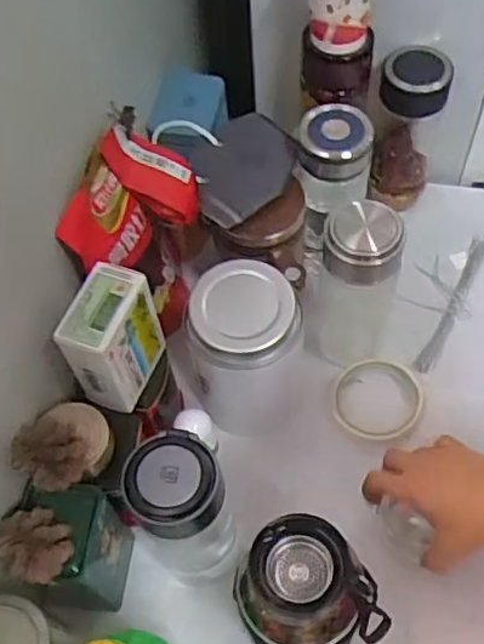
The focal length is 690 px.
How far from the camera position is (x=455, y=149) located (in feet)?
2.559

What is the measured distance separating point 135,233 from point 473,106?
0.381 metres

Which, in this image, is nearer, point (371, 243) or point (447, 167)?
point (371, 243)

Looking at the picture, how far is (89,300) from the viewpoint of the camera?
1.684ft

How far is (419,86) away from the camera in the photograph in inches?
25.82

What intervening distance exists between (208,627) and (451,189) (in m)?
0.535

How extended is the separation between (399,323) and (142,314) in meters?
0.293

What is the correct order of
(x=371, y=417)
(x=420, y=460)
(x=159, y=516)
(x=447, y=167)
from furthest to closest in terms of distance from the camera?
(x=447, y=167)
(x=371, y=417)
(x=420, y=460)
(x=159, y=516)

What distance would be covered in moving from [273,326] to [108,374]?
13.3 cm

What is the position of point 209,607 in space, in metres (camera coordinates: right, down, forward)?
(-0.028, 0.240, 0.563)

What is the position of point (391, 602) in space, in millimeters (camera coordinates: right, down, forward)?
(124, 232, 549)

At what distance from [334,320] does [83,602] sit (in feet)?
1.162

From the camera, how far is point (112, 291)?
1.696 ft

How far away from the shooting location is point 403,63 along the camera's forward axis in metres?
0.666

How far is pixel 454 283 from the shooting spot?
732 millimetres

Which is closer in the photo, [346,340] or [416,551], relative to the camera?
[416,551]

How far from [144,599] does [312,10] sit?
51.8 cm

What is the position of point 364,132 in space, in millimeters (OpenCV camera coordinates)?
(108, -164, 626)

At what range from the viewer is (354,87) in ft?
2.218

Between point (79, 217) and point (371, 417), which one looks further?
point (371, 417)

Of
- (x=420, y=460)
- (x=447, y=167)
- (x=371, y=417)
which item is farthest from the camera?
(x=447, y=167)

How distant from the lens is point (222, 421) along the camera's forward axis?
0.658 m

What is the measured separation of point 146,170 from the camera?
614mm
